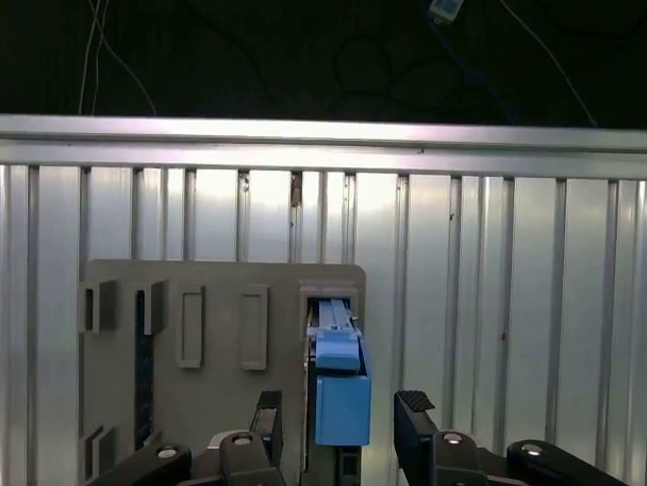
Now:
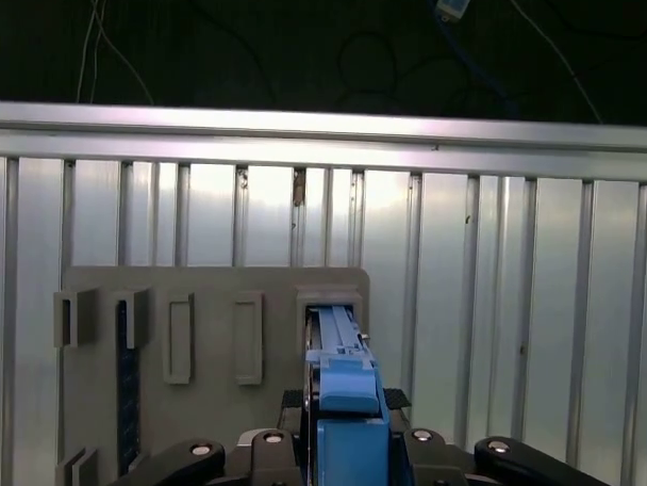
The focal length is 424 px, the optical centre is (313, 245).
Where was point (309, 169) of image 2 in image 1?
[305, 173]
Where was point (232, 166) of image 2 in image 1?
[234, 171]
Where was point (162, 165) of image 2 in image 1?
[170, 171]
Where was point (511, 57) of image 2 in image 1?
[503, 58]
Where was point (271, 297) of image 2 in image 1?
[272, 290]
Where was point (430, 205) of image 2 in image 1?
[416, 203]
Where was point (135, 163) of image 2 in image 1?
[145, 169]
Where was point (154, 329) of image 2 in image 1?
[166, 321]
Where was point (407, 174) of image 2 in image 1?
[394, 175]
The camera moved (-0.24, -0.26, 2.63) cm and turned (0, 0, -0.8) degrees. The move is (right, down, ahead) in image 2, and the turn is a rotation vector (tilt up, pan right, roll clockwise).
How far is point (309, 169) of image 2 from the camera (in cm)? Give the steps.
Same point in image 1: (305, 173)
Lens distortion: small
Corrected for the turn = (305, 173) rotated by (0, 0, 0.8) degrees = (306, 173)
Disparity in y = 173 - 169 = 4 px, too small to triangulate
Estimated depth ~ 29.0 cm
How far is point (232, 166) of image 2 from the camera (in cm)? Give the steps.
Same point in image 1: (234, 171)
Lens distortion: small
Corrected for the turn = (234, 171) rotated by (0, 0, 0.8) degrees = (235, 170)
Disparity in y = 170 - 166 = 4 px, too small to triangulate
Estimated depth ~ 29.0 cm
